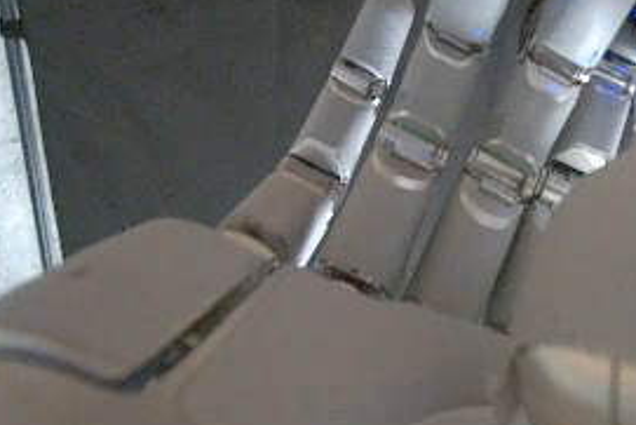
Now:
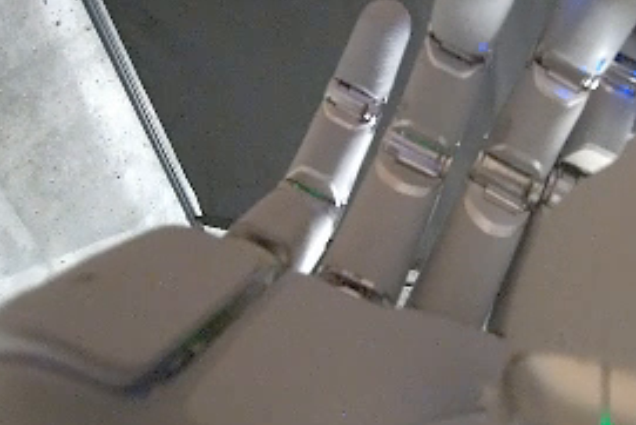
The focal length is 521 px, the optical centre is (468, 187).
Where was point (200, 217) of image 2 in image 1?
hidden
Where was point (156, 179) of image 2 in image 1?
hidden
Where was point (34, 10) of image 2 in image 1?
out of view
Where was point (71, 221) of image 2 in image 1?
out of view
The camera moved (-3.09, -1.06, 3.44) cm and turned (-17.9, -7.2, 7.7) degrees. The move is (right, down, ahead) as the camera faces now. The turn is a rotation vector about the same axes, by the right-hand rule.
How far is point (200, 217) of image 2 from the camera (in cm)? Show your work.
In image 1: hidden, so can't triangulate
Depth by eye ≈ 105.2 cm
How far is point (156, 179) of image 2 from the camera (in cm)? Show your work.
In image 1: hidden, so can't triangulate
Depth by eye ≈ 101.2 cm
